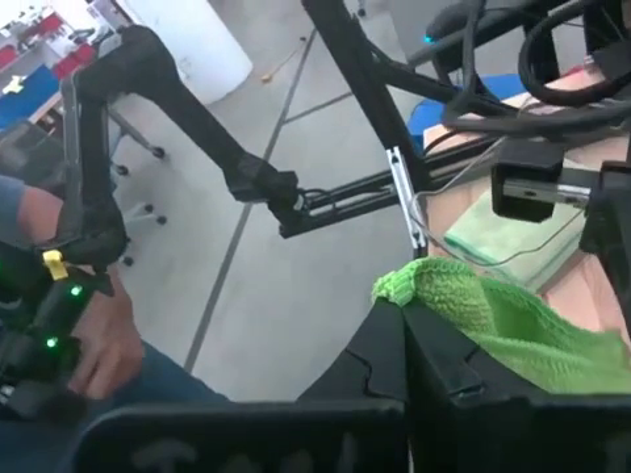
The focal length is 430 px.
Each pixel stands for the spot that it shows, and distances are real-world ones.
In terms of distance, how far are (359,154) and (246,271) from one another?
0.893 metres

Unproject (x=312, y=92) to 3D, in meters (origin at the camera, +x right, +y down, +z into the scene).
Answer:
(-0.018, -1.100, 3.269)

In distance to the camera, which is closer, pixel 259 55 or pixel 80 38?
pixel 80 38

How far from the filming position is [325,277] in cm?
189.5

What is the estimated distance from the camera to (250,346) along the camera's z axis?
6.137 ft

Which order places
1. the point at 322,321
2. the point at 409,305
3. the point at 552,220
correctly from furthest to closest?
the point at 322,321 > the point at 552,220 > the point at 409,305

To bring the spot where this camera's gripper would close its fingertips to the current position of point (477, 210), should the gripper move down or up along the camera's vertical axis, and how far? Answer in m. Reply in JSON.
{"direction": "up", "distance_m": 0.053}

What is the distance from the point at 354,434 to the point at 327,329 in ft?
5.562

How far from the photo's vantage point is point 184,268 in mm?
2597

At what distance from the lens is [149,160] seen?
421.4cm

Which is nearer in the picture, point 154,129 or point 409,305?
point 409,305

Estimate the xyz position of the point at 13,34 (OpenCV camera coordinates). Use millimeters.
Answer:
(-2435, -1637, 3660)

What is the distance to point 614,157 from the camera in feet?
1.729

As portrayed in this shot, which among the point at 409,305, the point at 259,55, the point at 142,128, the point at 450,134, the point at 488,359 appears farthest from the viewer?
the point at 142,128

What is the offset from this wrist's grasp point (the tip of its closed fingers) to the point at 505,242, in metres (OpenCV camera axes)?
(0.210, -0.012, 0.389)

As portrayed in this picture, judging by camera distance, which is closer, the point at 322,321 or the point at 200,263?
the point at 322,321

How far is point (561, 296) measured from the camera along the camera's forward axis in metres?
0.452

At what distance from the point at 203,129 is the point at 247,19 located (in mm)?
5125

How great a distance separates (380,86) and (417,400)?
0.539m

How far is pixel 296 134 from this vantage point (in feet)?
9.757

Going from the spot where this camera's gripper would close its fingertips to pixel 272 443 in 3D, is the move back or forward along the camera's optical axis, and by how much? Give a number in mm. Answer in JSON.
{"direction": "back", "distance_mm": 72}

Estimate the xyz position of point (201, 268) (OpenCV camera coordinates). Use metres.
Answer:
(-0.644, 0.185, 2.498)

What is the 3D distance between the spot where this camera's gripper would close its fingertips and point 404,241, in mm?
1705

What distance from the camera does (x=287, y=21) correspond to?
4827mm

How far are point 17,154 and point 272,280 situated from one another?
1.758m

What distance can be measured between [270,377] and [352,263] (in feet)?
1.901

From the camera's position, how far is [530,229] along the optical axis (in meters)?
0.490
